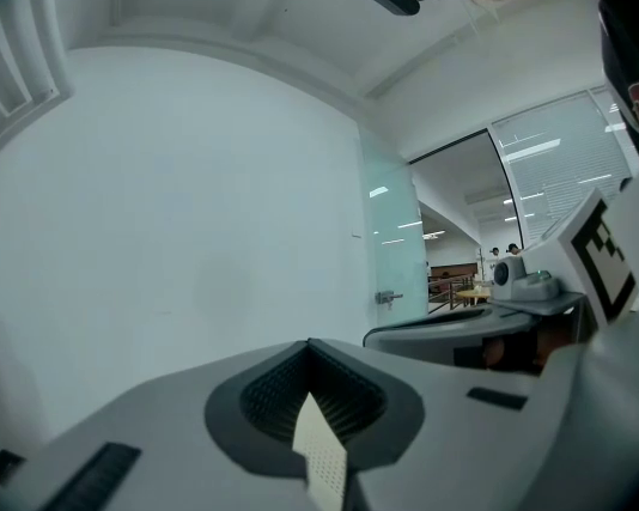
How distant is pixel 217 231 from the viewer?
691 mm

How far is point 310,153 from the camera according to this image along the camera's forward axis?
1058 millimetres

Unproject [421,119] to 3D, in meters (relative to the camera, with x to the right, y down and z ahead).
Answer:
(1.227, -1.587, 1.674)

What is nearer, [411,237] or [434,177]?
[411,237]

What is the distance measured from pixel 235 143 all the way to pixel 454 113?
2.181 m

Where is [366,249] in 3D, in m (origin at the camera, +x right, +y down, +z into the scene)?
(0.337, -0.042, 1.270)

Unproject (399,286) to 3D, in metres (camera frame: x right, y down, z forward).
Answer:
(0.634, 0.249, 1.380)

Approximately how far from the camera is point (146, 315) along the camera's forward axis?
486 mm

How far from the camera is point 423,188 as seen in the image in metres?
2.671

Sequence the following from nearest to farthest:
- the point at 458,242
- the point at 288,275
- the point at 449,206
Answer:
the point at 288,275
the point at 449,206
the point at 458,242

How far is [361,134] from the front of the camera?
1.361 m

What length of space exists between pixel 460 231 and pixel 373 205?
4260mm

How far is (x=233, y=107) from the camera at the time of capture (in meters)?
0.762

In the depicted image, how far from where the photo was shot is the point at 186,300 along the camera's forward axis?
23.07 inches

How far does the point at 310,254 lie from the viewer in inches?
38.36

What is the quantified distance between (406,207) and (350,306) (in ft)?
3.716

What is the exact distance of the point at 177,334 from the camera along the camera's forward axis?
547mm

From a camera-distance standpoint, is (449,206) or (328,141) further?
(449,206)

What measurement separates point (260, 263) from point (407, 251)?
4.183 feet

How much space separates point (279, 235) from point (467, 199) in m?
4.789

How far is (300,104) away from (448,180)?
134.66 inches

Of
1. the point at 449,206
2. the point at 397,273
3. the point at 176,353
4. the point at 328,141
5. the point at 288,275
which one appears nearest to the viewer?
the point at 176,353

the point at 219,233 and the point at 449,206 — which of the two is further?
the point at 449,206
